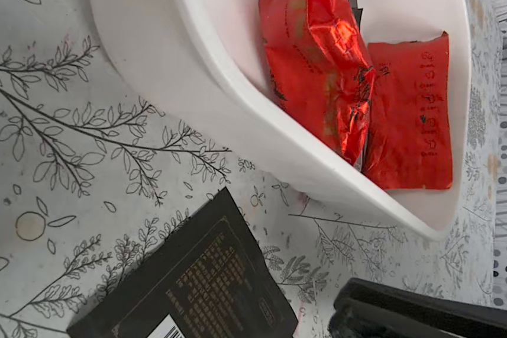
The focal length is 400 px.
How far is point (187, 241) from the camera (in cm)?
17.1
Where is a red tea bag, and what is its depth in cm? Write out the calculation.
Location: (407, 149)
Opposite edges: (403, 42), (408, 188)
Size in pixels = sqrt((408 - 403)^2 + (188 - 42)^2) = 146 px
Actual size ≈ 9.7 cm
Depth = focal length * actual size / size in pixels = 400 * 9.7 / 146 = 26.6 cm
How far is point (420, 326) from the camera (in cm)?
15.0
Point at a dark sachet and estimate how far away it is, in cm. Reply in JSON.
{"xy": [194, 324], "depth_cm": 16.4}
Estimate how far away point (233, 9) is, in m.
0.195
